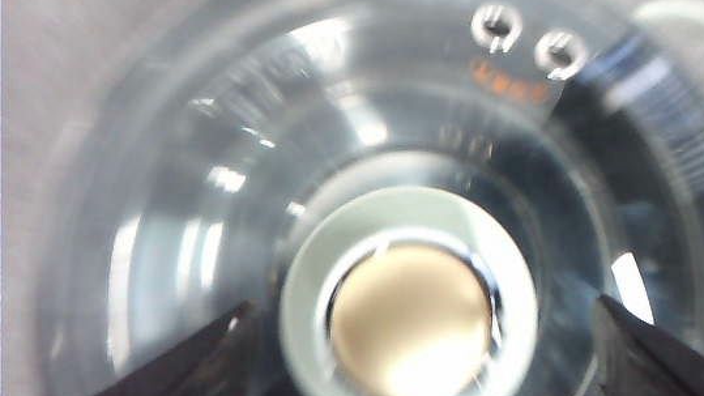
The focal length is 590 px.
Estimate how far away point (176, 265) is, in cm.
24.4
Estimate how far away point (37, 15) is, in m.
0.34
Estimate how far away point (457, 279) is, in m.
0.14
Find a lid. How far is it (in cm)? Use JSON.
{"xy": [392, 213], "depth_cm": 15.2}
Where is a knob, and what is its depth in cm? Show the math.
Position in the image: (408, 314)
Edge pixels: (353, 267), (469, 383)
Apparent size = sqrt((469 - 353)^2 + (383 - 267)^2) = 164 px
Physical size: about 3.8 cm
Depth = focal length * physical size / apparent size = 590 * 3.8 / 164 = 13.7 cm
